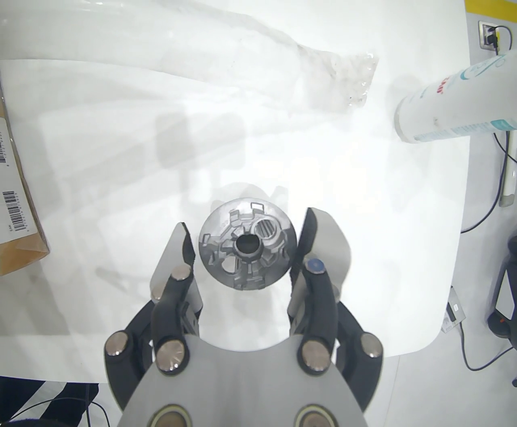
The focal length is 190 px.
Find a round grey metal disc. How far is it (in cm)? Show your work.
Position in the image: (246, 250)
Opposite edges: (198, 244), (296, 244)
Apparent span = 296 - 198 = 98 px
Real span ≈ 5.4 cm
Distance from the camera = focal length * real span / apparent span = 190 * 5.4 / 98 = 10.5 cm
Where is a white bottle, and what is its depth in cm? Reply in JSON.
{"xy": [452, 110], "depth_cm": 10.0}
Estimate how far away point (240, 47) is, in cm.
13.6
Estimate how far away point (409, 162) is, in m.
0.15
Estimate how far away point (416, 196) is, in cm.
16.2
